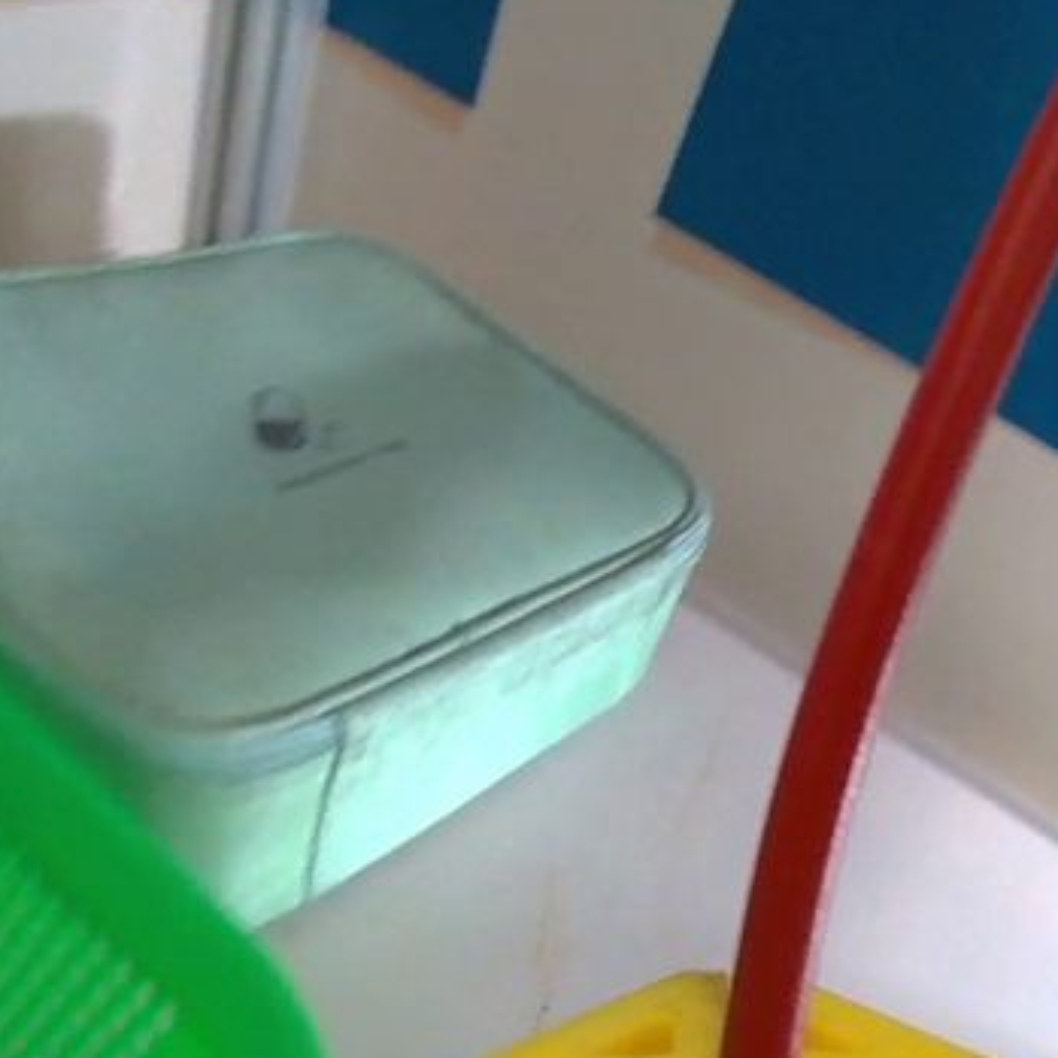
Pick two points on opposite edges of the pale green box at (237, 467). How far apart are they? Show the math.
Real size ≈ 24.4 cm
Edge pixels: (44, 272), (526, 759)
Apparent size = √((526 − 44)² + (759 − 272)²) = 685 px
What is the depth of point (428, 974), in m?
0.373
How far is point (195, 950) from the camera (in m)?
0.257
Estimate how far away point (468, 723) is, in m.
0.381
